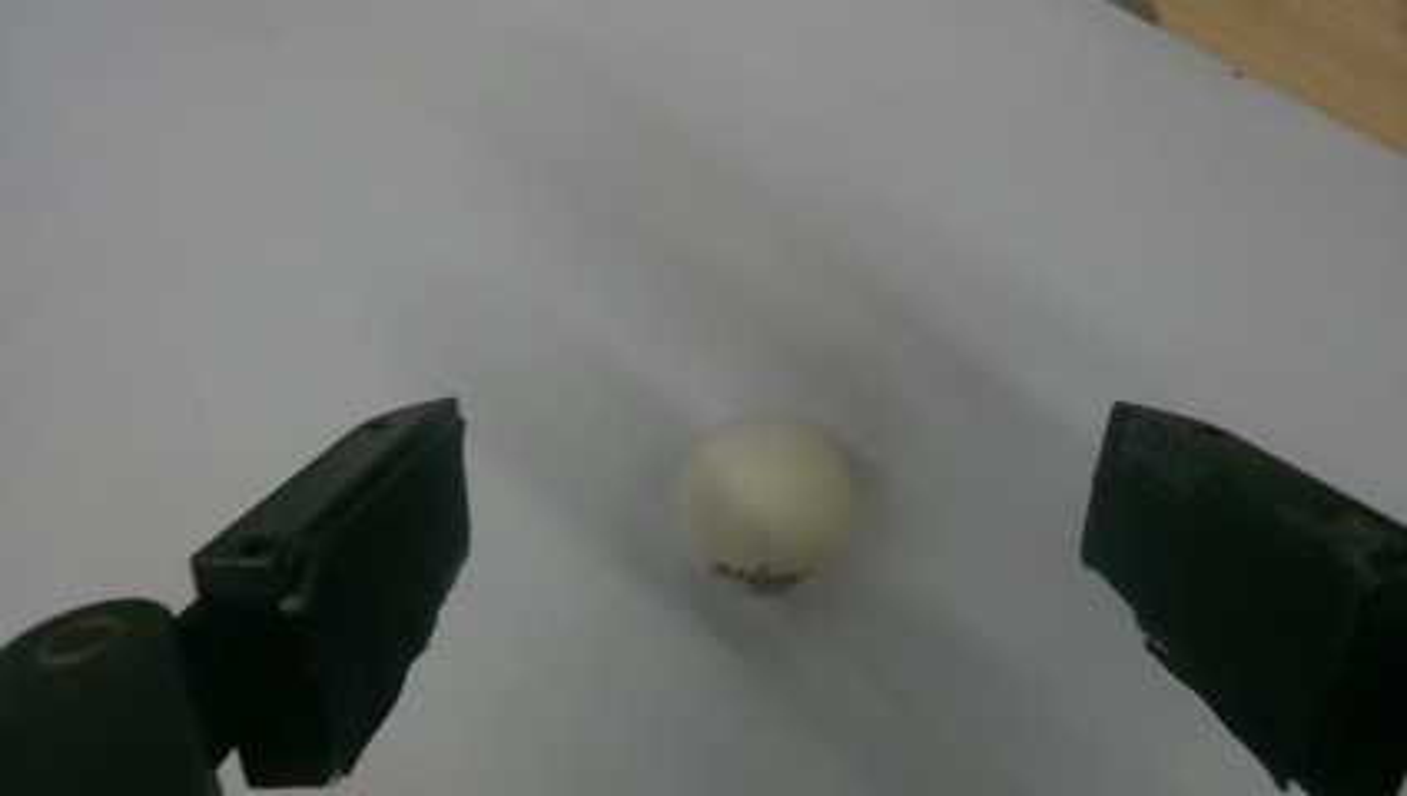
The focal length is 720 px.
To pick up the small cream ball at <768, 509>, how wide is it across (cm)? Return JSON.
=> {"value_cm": 4}
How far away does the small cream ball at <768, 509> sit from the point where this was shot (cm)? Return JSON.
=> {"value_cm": 15}
